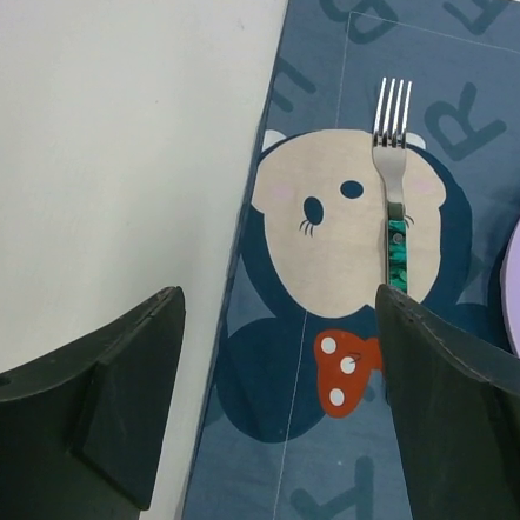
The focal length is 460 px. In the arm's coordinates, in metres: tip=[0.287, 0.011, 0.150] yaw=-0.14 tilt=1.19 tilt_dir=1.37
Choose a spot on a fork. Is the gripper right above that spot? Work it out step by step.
Fork: at (388, 133)
Spot straight below the gripper: (248, 338)
Offset right in the image ≈ 0.095 m
Offset up in the image ≈ 0.142 m
Image right, in the arm's axes = (cos(yaw), sin(yaw)) = (cos(-0.14), sin(-0.14)) = (0.990, -0.140)
Image up, in the arm's axes = (-sin(yaw), cos(yaw)) = (0.140, 0.990)
Move = offset right * image right + offset up * image up = 0.095 * (0.990, -0.140) + 0.142 * (0.140, 0.990) = (0.114, 0.127) m
Goal = tip + move = (0.287, 0.011) + (0.114, 0.127) = (0.401, 0.138) m
Length of the move = sqrt(0.114^2 + 0.127^2) = 0.171 m
Lined up (within 0.02 m)? 0.171 >= 0.02, so no
